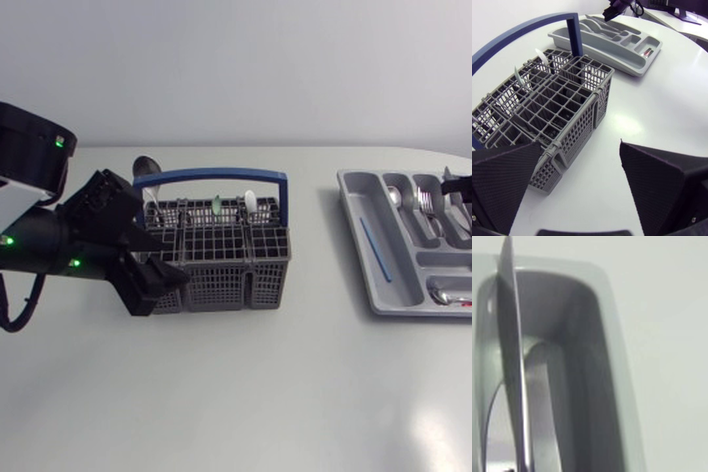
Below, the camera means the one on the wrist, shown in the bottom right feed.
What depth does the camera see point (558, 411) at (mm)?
approximately 182 mm
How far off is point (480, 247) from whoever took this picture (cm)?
approximately 24.2 cm
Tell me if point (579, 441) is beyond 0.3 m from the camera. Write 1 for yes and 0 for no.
0
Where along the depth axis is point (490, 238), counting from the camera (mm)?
approximately 250 mm
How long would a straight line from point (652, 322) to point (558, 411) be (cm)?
approximately 10.6 cm
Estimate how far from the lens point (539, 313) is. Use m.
approximately 0.182 m
